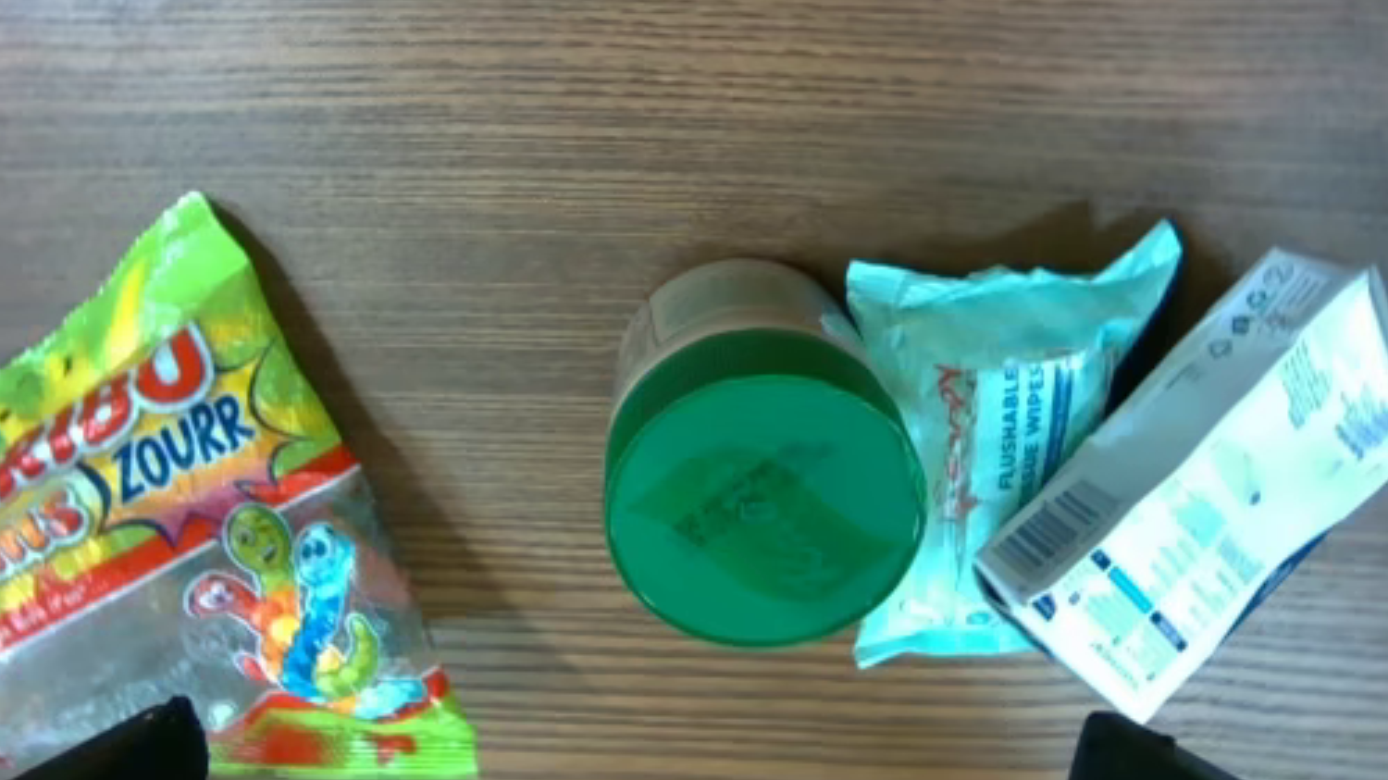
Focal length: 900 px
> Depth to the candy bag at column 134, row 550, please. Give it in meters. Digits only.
0.232
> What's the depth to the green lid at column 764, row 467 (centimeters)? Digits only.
18.1
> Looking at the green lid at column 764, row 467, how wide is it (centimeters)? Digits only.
6.5
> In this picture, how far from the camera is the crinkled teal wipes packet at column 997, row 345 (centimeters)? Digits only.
22.0
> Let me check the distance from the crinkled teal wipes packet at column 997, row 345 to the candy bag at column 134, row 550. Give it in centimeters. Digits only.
22.5
